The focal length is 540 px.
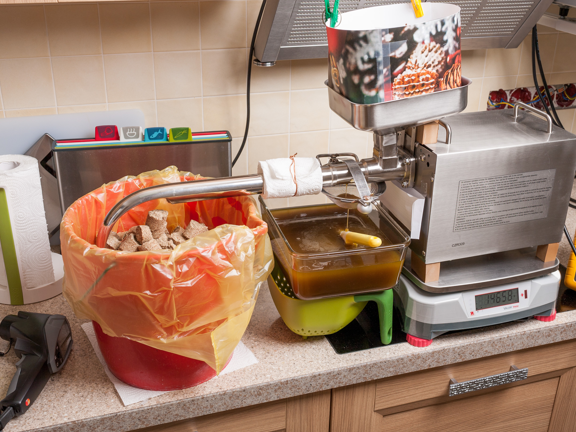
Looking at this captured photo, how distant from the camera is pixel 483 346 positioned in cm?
103

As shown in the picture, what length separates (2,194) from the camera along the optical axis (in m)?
1.03

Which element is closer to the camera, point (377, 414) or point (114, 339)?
point (114, 339)

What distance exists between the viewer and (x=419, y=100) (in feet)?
2.73

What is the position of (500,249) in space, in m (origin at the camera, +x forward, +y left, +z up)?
(1.01, -0.40, -0.06)

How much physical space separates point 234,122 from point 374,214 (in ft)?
1.70

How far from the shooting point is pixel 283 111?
4.76ft

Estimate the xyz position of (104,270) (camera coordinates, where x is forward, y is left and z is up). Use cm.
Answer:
(78, 26, -8)

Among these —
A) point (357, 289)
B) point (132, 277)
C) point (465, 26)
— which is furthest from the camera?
point (465, 26)

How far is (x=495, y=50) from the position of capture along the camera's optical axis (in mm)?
1540

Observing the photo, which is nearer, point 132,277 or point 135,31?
point 132,277

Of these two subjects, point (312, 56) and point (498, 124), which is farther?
point (312, 56)

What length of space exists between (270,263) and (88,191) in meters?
0.58

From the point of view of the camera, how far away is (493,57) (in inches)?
61.0

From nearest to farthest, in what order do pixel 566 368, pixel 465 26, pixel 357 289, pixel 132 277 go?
pixel 132 277
pixel 357 289
pixel 566 368
pixel 465 26

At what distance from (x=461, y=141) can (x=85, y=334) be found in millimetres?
785

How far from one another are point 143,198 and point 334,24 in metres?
0.41

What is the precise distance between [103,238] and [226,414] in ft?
1.25

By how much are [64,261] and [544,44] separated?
56.5 inches

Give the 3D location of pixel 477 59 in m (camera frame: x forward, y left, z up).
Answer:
(1.54, -0.55, 0.45)

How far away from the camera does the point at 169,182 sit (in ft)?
3.45

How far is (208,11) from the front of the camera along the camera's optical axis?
1.29 metres

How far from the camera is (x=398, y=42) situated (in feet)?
2.55
